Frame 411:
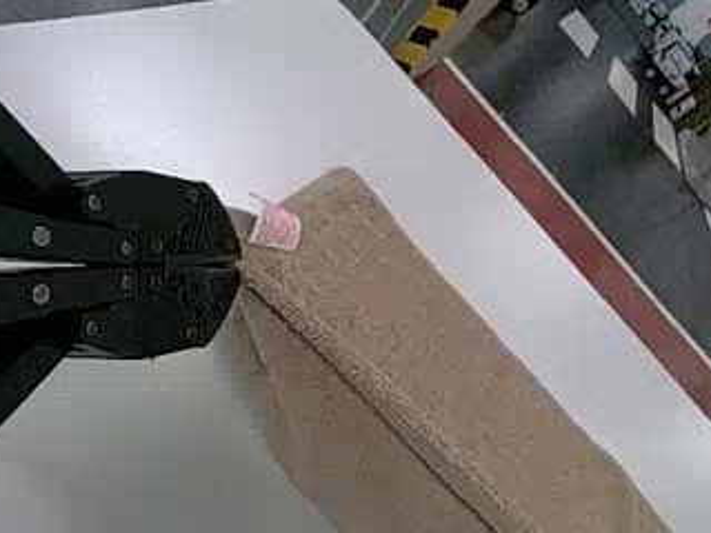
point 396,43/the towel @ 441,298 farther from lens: Point 396,43
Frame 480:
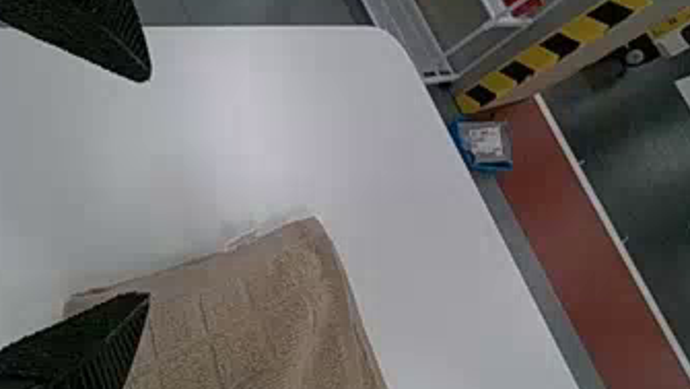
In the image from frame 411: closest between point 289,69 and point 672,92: Point 289,69
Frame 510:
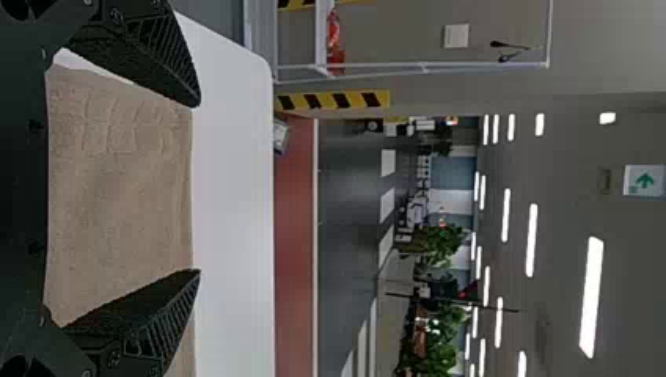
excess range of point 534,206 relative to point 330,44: 384 cm
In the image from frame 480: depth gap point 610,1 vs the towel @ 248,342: 133 cm
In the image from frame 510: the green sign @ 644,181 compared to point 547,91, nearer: Point 547,91
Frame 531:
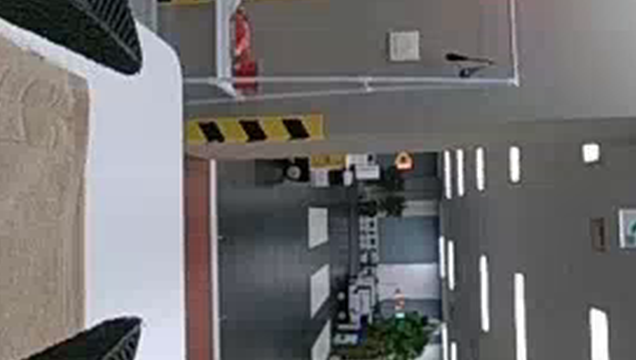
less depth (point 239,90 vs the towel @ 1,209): The towel @ 1,209
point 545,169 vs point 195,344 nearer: Point 195,344
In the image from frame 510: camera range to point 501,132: 845 cm
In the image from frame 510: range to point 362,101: 207 cm
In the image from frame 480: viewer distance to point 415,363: 32 cm
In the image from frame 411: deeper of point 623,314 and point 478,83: Point 478,83
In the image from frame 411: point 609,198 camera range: 343 cm
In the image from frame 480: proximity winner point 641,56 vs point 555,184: Point 555,184
